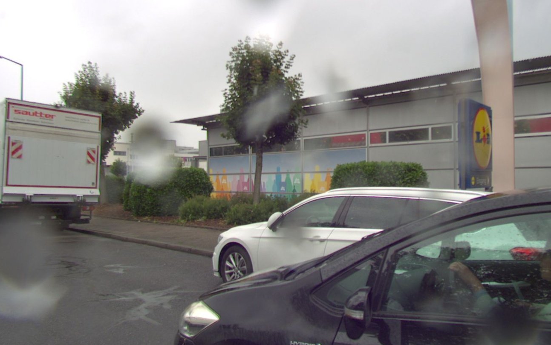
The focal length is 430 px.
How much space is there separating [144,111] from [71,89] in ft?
12.2

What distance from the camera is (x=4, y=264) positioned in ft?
26.7

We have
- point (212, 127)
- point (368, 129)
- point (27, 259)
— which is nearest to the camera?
point (27, 259)

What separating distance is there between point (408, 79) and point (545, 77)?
4343 millimetres

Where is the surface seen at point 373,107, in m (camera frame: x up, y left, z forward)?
(2.67, -4.19, 17.87)

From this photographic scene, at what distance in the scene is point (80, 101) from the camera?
71.3 feet

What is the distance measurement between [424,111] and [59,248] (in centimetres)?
1309

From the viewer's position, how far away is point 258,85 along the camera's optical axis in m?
15.1

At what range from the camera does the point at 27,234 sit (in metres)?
12.6

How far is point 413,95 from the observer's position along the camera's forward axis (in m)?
16.6

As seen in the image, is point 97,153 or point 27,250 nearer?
point 27,250

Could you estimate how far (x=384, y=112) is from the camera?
17485mm

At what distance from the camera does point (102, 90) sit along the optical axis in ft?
74.4

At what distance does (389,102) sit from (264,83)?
19.0ft

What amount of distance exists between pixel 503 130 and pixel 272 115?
279 inches

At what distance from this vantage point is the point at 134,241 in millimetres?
11513

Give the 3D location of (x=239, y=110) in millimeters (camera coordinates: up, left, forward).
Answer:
(2004, 1192, 14253)

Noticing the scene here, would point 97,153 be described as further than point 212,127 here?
No

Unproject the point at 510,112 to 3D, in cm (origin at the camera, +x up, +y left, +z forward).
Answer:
(139, -565, 999)

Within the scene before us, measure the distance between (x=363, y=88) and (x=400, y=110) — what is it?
1821mm

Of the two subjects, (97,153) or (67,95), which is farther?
(67,95)

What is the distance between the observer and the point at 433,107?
1608cm

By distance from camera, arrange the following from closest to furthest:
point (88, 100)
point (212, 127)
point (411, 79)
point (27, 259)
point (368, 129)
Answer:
point (27, 259)
point (411, 79)
point (368, 129)
point (88, 100)
point (212, 127)
